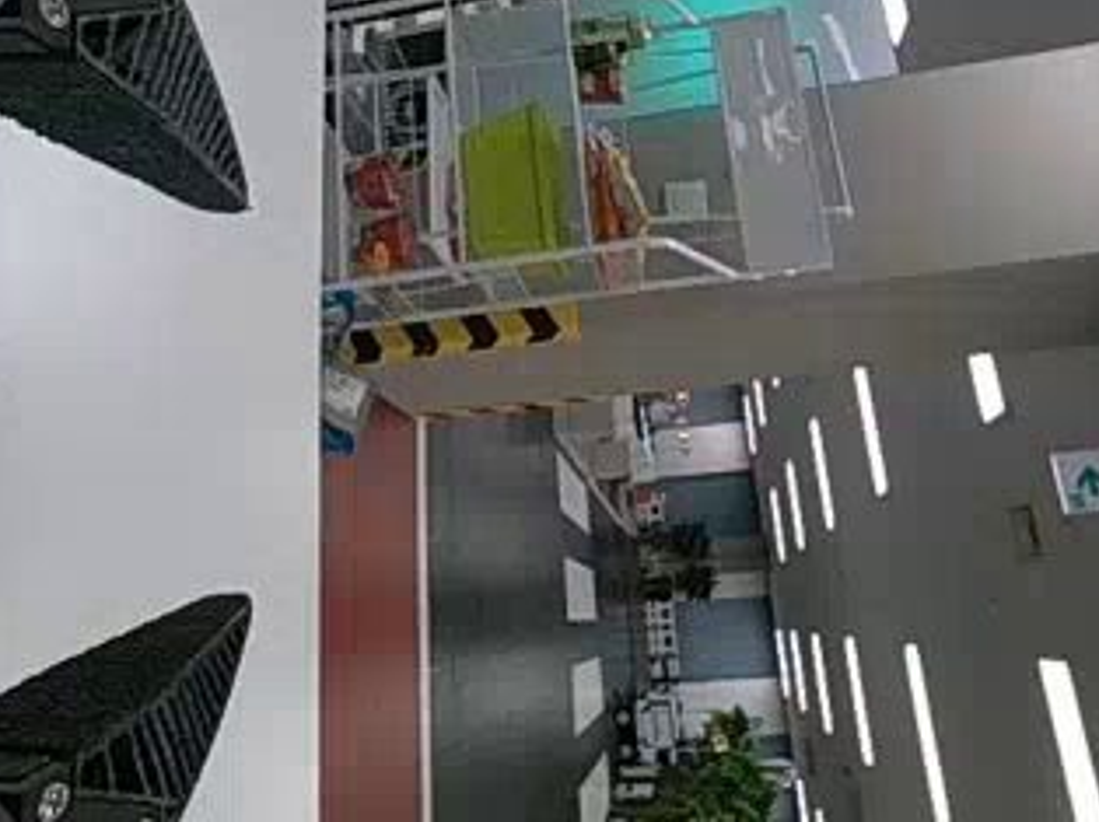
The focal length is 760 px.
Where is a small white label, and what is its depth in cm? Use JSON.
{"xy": [1093, 484], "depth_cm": 272.2}
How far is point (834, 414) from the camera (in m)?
7.206
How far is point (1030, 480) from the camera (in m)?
3.545
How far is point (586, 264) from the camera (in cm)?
189.4
